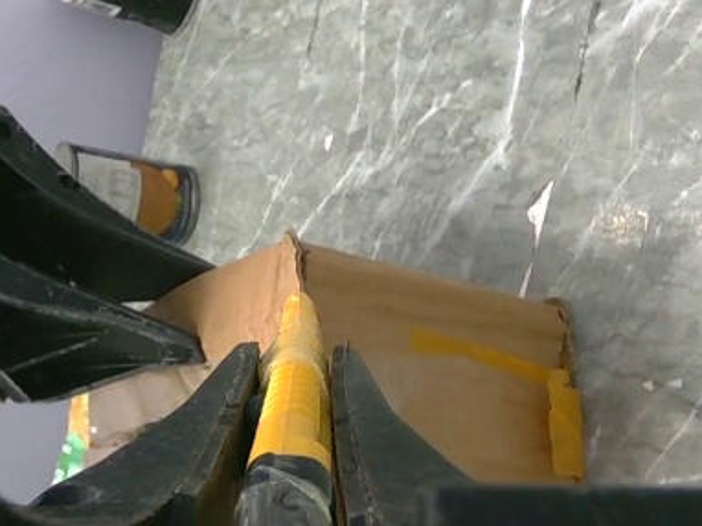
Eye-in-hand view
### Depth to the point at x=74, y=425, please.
Depth: 21.2in.

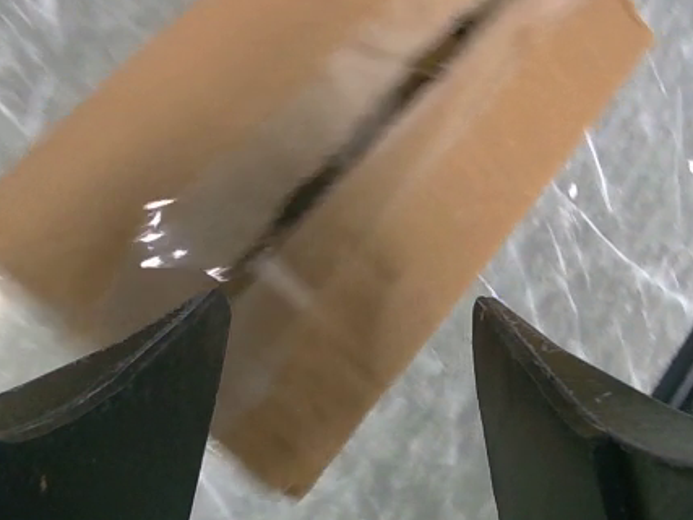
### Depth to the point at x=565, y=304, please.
Depth: 15.0in.

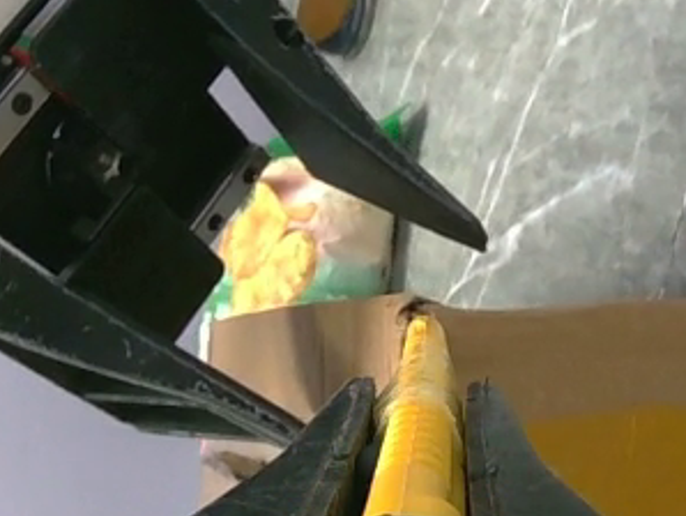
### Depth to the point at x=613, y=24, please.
Depth: 14.7in.

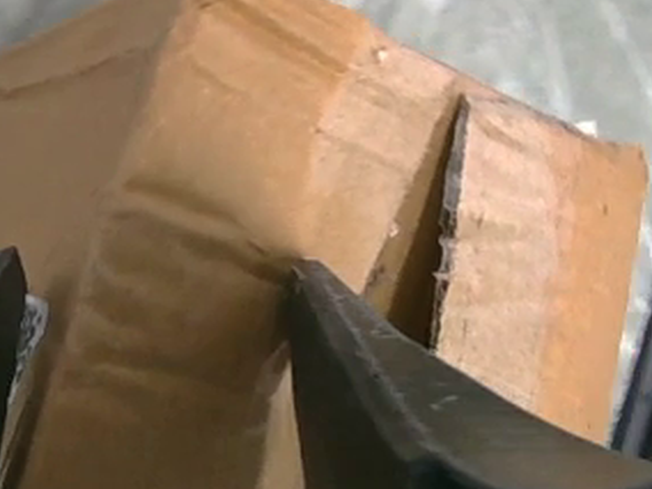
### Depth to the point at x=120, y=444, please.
Depth: 4.9in.

